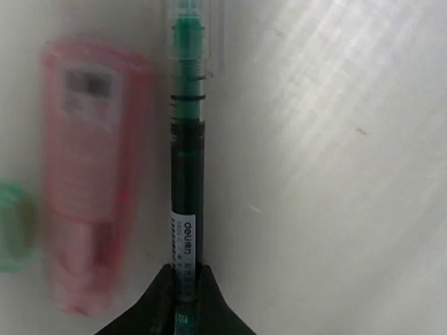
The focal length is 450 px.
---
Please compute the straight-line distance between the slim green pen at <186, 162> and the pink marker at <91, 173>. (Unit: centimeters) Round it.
They're about 3 cm apart.

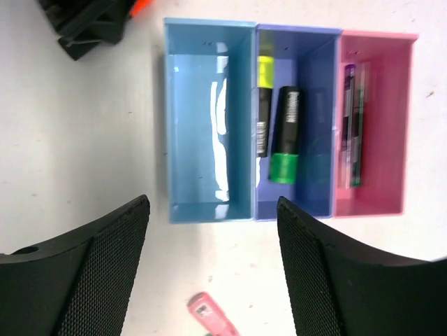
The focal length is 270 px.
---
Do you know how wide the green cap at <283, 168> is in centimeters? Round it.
Close to 3 cm.

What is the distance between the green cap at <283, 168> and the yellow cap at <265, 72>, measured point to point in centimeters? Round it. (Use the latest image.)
About 10 cm.

